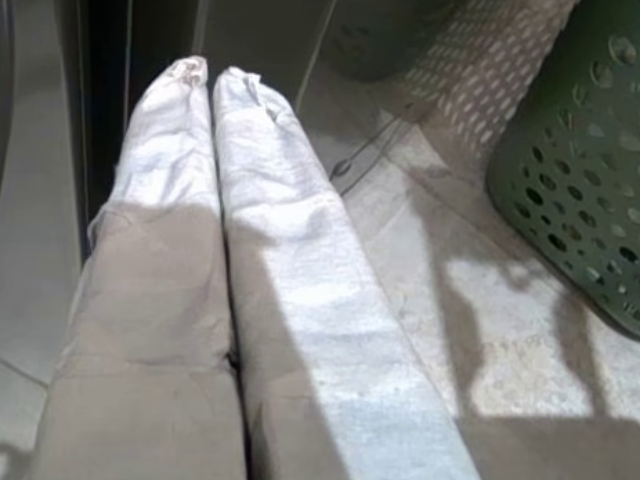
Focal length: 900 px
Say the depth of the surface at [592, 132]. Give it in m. The surface at [592, 132] sits about 0.650 metres away.
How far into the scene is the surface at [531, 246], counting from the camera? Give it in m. About 0.831 metres.
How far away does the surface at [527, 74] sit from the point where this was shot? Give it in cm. The depth is 90.7 centimetres.
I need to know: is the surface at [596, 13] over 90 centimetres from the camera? no
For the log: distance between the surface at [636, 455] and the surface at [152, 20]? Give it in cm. It comes to 58.7 centimetres.
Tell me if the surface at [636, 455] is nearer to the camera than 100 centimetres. yes
